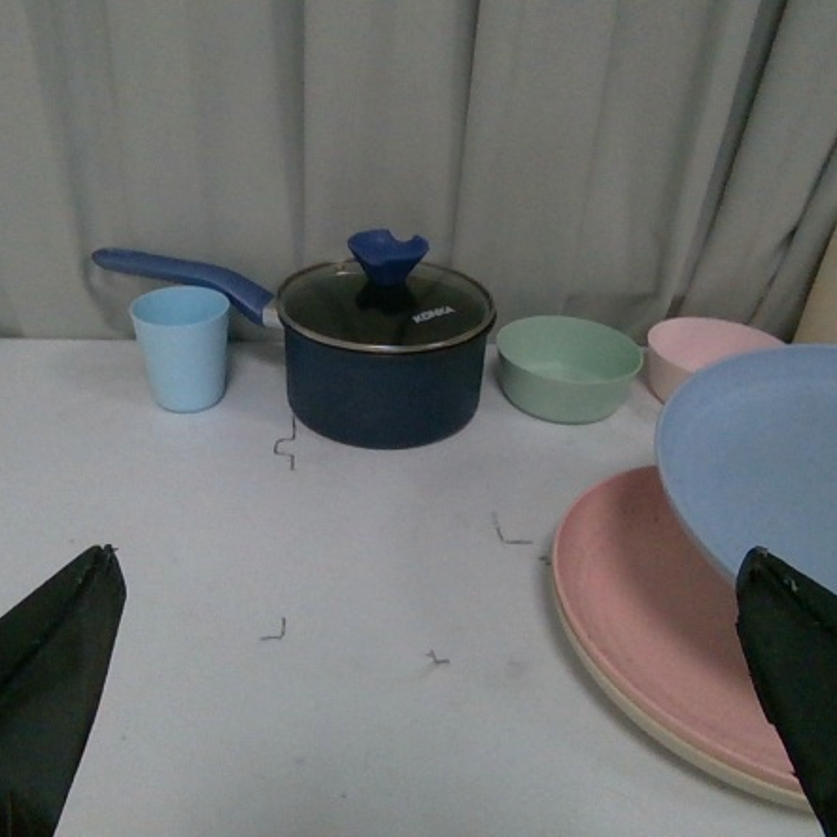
[request] Does the light blue plate at <828, 469> lie left or right of the jaws?
[reply] right
[request] Does the pink plate at <649, 620> lie left or right of the jaws?
[reply] right
[request] Looking at this wrist-camera photo, should the end effector go up or down to be pointed right at the pink plate at <649, 620>?
[reply] down
[request] Along the gripper's pointing direction, would the pink plate at <649, 620> lie beyond a 46 cm advance?
[reply] Nope
[request] Give the along-axis distance from the fingertip plane to the light blue plate at <828, 469>. Give it in centimeters.
[reply] 24.6
